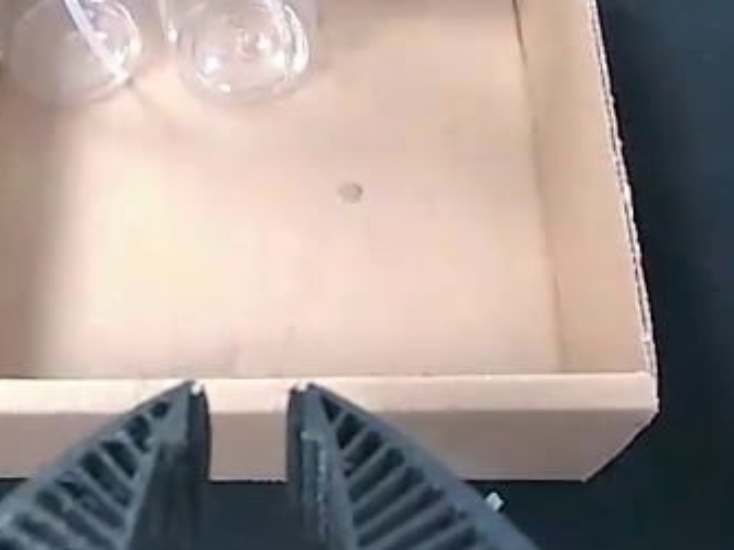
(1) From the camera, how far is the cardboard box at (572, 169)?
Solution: Estimated at 25.0 cm.
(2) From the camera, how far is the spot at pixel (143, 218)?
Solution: Estimated at 26.5 cm.
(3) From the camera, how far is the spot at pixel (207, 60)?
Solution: Estimated at 27.1 cm.
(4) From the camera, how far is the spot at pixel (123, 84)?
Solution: Estimated at 27.7 cm.
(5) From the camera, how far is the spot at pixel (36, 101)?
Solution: Estimated at 27.4 cm.
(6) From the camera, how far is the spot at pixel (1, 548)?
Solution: Estimated at 9.6 cm.
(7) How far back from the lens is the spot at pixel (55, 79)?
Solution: The depth is 26.9 cm.
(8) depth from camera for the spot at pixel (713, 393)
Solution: About 25.0 cm from the camera.
